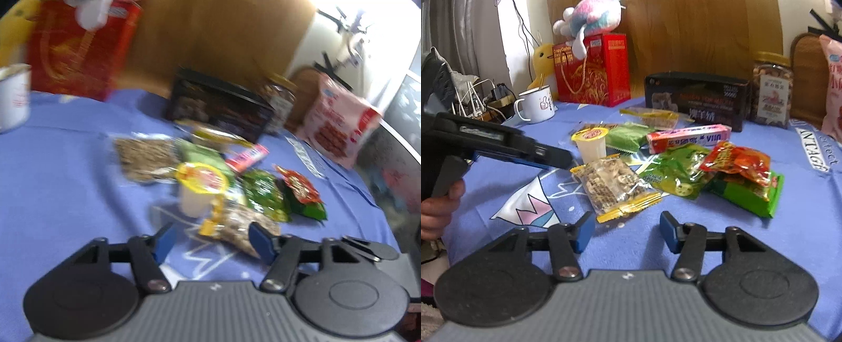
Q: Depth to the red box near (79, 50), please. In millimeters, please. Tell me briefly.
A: I'd estimate 222 mm.
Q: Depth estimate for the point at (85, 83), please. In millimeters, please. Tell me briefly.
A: It's 261 mm away.
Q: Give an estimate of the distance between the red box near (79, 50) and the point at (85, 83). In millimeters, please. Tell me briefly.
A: Around 68 mm, point to point.
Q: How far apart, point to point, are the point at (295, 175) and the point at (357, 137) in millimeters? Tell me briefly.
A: 351 mm
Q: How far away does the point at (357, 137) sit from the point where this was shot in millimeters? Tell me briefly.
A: I'd say 450 mm.
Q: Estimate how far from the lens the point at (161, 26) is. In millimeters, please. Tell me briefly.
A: Roughly 324 mm.
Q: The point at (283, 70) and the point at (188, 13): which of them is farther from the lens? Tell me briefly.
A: Looks like the point at (283, 70).
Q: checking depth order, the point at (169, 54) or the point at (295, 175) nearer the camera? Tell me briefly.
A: the point at (295, 175)
